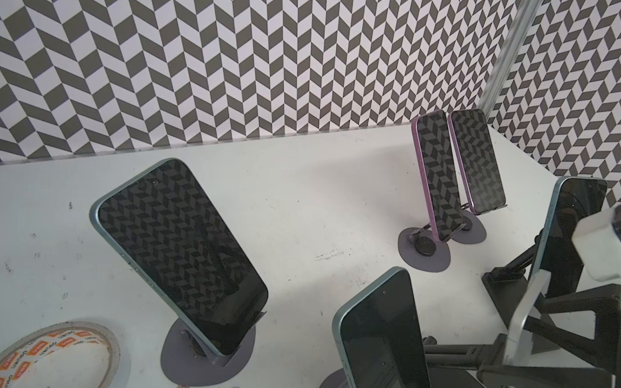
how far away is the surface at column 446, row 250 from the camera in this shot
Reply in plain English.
Looking through the camera, the surface at column 446, row 250 is about 42.2 centimeters away.
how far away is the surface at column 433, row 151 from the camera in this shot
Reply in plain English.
Looking through the camera, the surface at column 433, row 151 is about 35.2 centimeters away.
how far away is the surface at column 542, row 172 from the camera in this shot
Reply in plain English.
Looking through the camera, the surface at column 542, row 172 is about 61.3 centimeters away.
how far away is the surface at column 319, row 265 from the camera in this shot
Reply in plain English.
Looking through the camera, the surface at column 319, row 265 is about 39.0 centimeters away.
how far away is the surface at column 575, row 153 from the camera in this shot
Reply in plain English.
Looking through the camera, the surface at column 575, row 153 is about 61.4 centimeters away.
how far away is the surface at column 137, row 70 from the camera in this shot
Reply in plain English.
Looking through the camera, the surface at column 137, row 70 is about 51.5 centimeters away.
